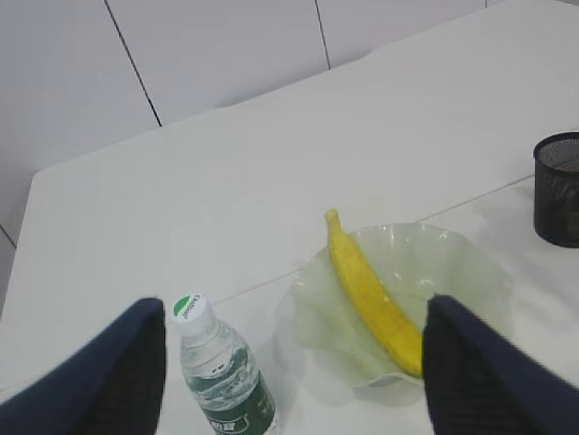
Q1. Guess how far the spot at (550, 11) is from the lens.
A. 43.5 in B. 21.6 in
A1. A

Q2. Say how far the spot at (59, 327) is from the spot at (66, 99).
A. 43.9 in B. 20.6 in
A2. B

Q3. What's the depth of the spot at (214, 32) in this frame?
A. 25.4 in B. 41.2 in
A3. B

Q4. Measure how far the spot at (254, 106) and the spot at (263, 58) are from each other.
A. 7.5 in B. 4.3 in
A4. B

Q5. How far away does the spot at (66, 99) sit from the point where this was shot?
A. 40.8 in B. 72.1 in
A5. A

